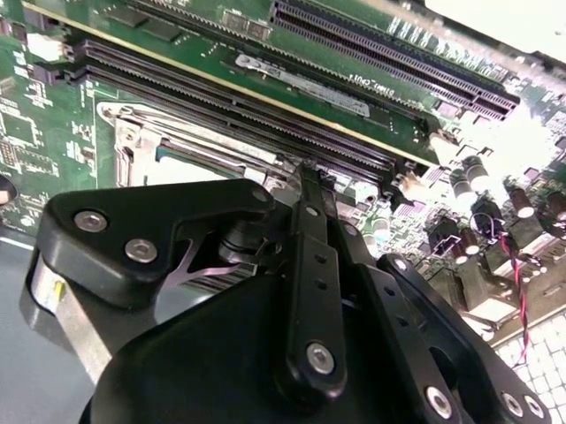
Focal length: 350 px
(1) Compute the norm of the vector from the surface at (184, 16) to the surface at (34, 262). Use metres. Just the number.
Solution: 0.095
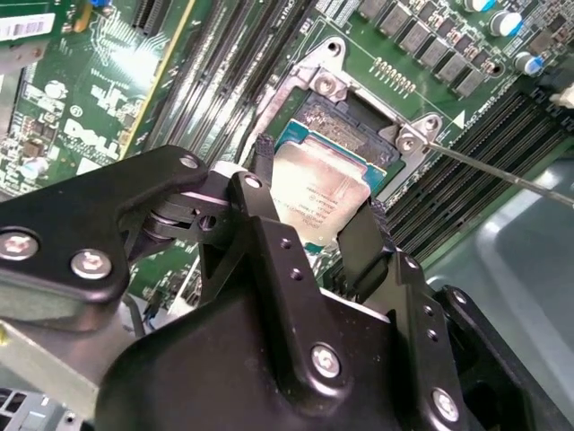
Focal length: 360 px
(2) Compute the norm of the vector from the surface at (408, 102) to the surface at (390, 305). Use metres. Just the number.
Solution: 0.097
